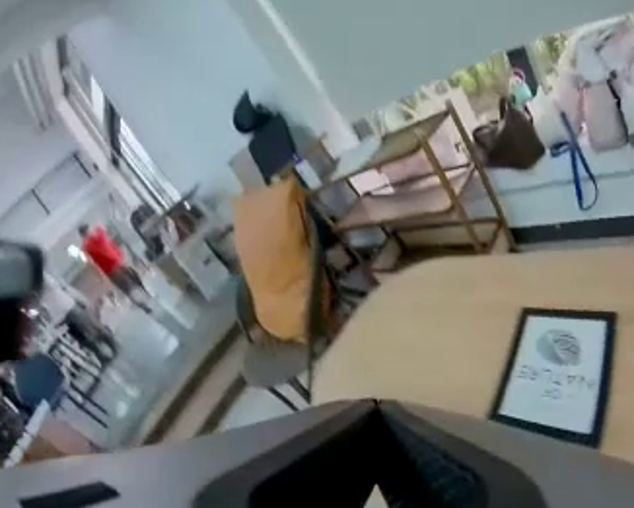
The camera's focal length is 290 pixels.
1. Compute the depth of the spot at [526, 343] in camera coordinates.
approximately 14.7 inches
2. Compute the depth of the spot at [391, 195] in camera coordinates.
approximately 48.8 inches
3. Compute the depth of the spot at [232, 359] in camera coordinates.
approximately 72.6 inches
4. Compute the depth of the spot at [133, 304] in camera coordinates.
approximately 124.4 inches
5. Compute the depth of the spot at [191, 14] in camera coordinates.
approximately 53.2 inches
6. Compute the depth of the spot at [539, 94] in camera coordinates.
approximately 31.2 inches
